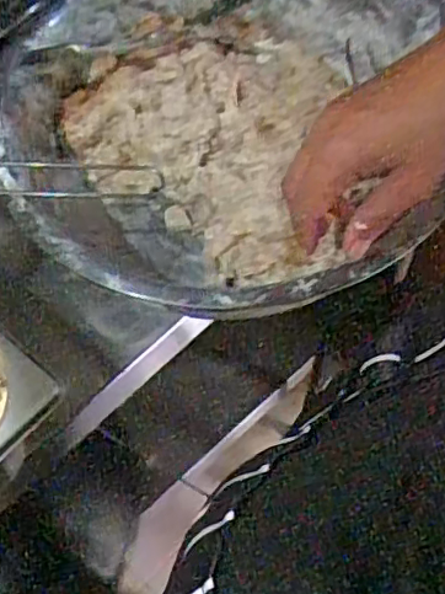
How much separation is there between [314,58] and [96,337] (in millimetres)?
301

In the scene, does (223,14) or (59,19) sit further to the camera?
(223,14)

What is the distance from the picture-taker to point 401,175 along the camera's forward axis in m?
0.40

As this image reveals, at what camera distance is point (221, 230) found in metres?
0.56

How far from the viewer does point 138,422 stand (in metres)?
0.59

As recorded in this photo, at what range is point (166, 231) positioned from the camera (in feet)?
1.97

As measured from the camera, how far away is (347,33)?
623 millimetres

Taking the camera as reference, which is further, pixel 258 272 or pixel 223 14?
pixel 223 14

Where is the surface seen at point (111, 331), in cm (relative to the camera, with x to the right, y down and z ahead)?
(-8.7, 2.7, 54.5)

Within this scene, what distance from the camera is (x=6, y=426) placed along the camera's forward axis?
41.1 centimetres

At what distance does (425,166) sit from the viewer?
0.40 m

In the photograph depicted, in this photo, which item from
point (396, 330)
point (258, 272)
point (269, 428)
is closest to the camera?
point (396, 330)

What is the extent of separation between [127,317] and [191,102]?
0.18 metres

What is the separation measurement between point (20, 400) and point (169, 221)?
233 millimetres

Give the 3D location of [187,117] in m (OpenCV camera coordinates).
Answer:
(-0.029, -0.143, 0.581)

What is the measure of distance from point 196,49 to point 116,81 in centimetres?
7.1

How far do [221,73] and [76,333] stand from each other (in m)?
0.24

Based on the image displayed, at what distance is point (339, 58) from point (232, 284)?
22.7cm

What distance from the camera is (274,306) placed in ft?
1.48

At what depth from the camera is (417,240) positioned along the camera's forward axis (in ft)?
1.42

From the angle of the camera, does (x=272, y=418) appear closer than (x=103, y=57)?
No

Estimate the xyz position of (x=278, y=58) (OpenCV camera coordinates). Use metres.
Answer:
(0.045, -0.194, 0.603)

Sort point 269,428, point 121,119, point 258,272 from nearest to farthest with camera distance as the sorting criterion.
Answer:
point 258,272, point 121,119, point 269,428
